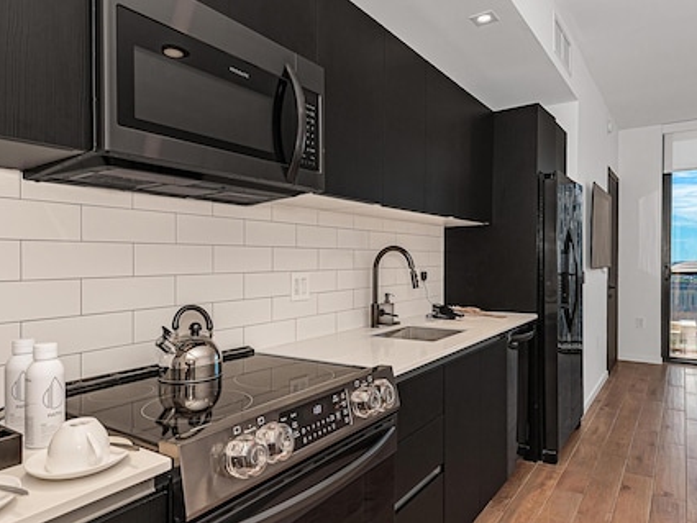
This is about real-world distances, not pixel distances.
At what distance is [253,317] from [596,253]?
3356 millimetres

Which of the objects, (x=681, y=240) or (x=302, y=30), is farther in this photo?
(x=681, y=240)

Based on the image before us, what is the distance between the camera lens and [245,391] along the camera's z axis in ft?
4.45

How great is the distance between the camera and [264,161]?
1455 millimetres

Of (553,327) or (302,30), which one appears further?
(553,327)

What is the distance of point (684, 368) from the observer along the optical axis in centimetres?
547

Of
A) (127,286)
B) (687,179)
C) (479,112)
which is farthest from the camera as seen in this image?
(687,179)

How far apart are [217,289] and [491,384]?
139 centimetres

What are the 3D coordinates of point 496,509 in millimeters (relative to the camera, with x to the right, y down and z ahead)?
(749, 1252, 2473)

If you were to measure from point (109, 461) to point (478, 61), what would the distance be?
2.68 metres

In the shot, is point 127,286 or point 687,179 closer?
point 127,286

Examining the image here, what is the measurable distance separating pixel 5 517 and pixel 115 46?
35.3 inches

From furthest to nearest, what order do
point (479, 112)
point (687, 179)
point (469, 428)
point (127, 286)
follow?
point (687, 179), point (479, 112), point (469, 428), point (127, 286)

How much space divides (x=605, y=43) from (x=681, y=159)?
294cm

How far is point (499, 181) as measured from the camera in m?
3.21

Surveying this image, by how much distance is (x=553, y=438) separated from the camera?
118 inches

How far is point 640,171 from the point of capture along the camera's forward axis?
19.2 ft

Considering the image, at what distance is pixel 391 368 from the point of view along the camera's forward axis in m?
1.60

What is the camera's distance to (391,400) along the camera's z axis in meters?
1.53

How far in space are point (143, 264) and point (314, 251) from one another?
85 centimetres

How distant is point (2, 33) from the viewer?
986 mm

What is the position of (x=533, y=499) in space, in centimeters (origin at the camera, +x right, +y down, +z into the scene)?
(98, 125, 256)

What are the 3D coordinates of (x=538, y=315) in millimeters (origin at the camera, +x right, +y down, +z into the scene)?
(1187, 338, 3048)
